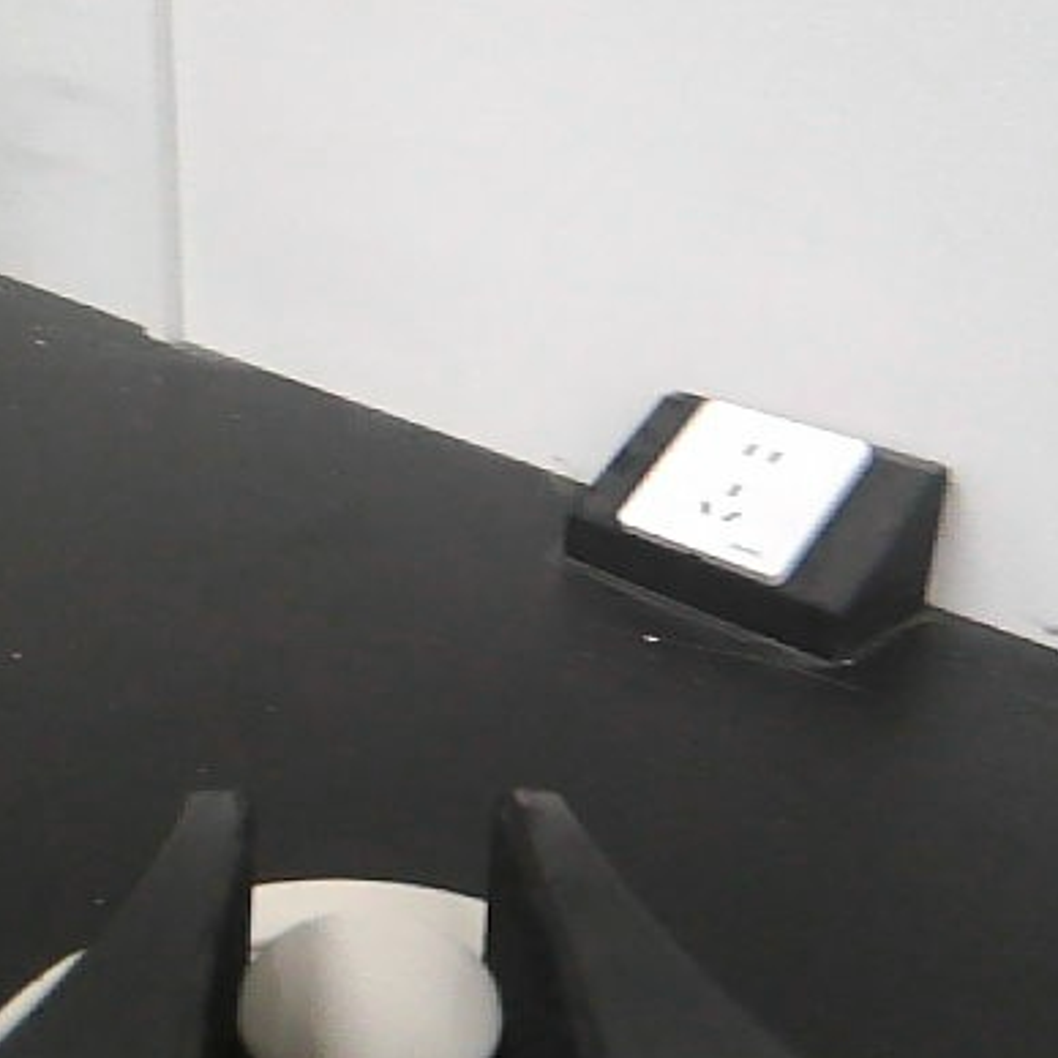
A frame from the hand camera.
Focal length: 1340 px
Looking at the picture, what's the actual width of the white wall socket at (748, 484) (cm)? 9 cm.
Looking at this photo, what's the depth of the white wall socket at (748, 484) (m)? 0.63 m.
